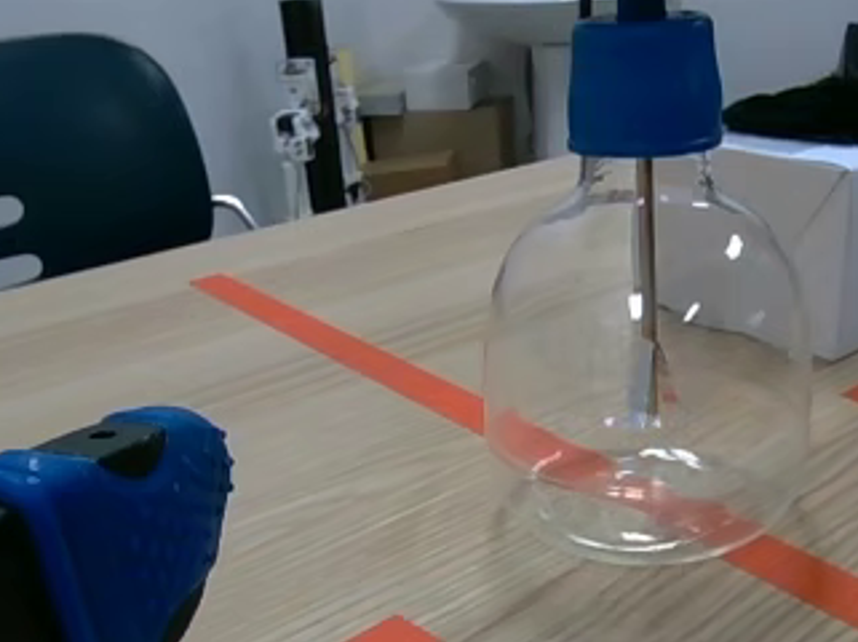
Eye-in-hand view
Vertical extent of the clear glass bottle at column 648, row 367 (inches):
4
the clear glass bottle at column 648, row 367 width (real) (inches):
3
